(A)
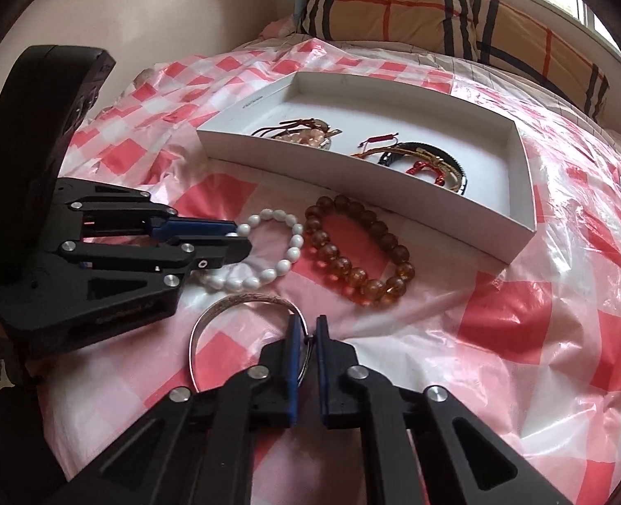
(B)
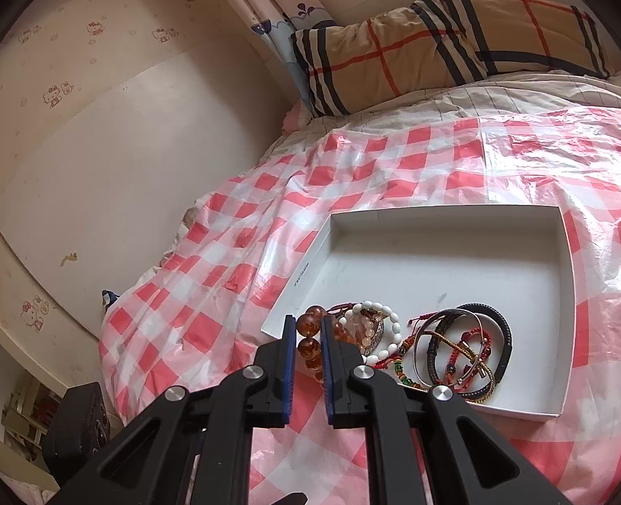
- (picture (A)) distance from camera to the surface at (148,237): 14.9 centimetres
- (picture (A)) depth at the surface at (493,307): 11.6 centimetres
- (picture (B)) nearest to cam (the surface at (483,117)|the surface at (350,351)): the surface at (350,351)
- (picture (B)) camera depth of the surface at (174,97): 74.1 centimetres
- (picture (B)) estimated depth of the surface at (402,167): 44.1 centimetres
